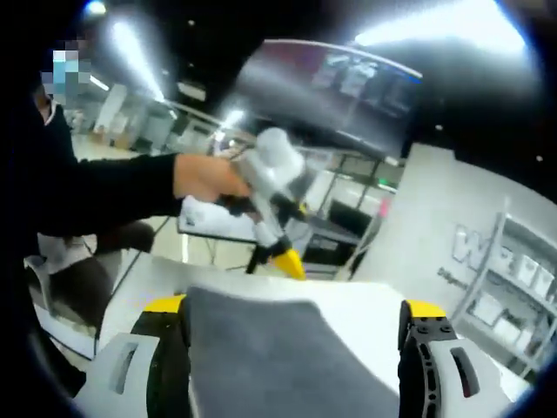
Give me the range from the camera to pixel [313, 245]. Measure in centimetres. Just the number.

248.7

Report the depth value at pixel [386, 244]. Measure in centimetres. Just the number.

295.9

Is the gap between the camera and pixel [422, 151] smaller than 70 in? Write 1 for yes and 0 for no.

0

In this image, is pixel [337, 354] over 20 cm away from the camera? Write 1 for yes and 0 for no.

1

